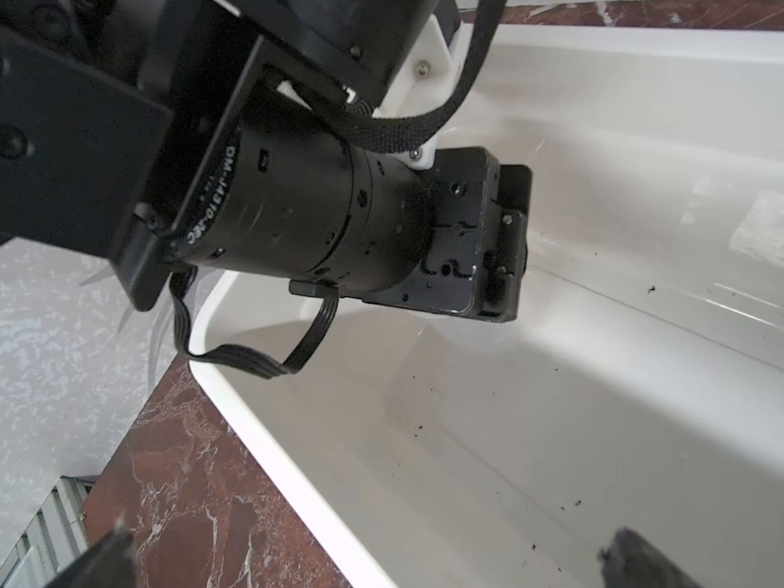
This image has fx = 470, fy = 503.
The forward offset of the white tub at [766, 376] from the gripper's fingertips along the gripper's pointing direction is 15.0 cm.
The TCP must translate sideways to align with the white tub at [766, 376], by 22.9 cm right.
